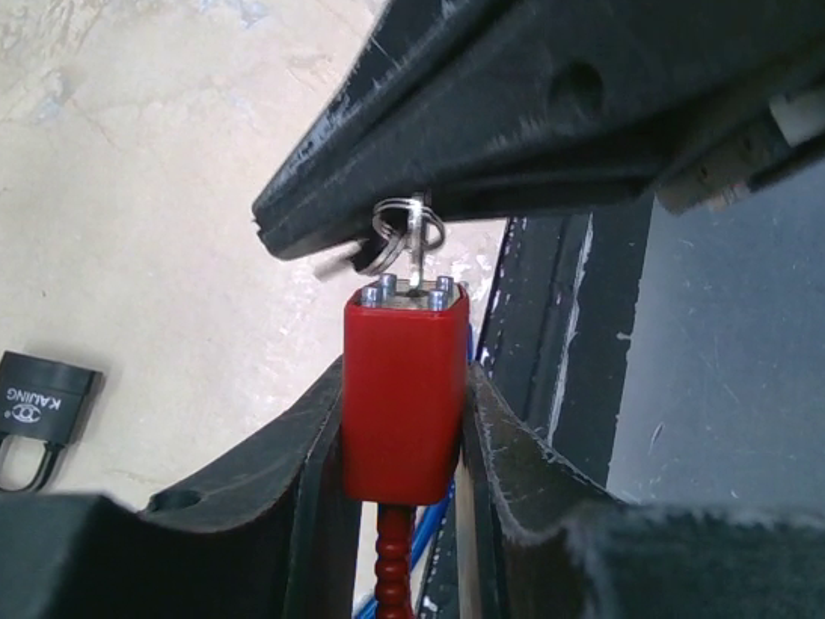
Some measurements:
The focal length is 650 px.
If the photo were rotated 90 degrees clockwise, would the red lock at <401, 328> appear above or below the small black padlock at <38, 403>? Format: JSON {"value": "below"}
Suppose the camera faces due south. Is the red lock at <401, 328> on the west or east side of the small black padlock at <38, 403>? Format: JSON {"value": "west"}
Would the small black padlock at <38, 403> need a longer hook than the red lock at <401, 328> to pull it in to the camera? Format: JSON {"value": "yes"}
